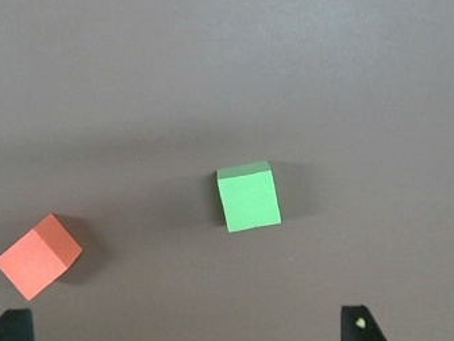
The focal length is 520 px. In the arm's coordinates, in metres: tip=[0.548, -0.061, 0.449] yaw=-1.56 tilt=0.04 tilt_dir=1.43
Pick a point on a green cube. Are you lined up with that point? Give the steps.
Green cube: pixel (249, 198)
Where the gripper would land: (227, 132)
Error right in the image ≈ 0.024 m
Error up in the image ≈ -0.064 m
Image right, in the arm's axes = (cos(yaw), sin(yaw)) = (cos(-1.56), sin(-1.56)) = (0.011, -1.000)
Image up, in the arm's axes = (-sin(yaw), cos(yaw)) = (1.000, 0.011)
Move = error right × image right + error up × image up = 0.024 × (0.011, -1.000) + (-0.064) × (1.000, 0.011) = (-0.064, -0.025) m
Target = tip + move = (0.548, -0.061) + (-0.064, -0.025) = (0.484, -0.086) m
Length of the move = √((-0.064)² + (-0.025)²) = 0.069 m
Lined up (within 0.02 m)? 0.069 ≥ 0.02, so no
